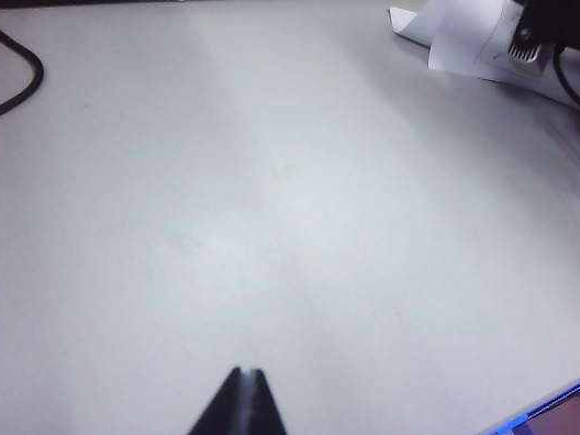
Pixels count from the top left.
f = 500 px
The distance separating the paper seen at 466,24 from the fingertips is 0.348 m.
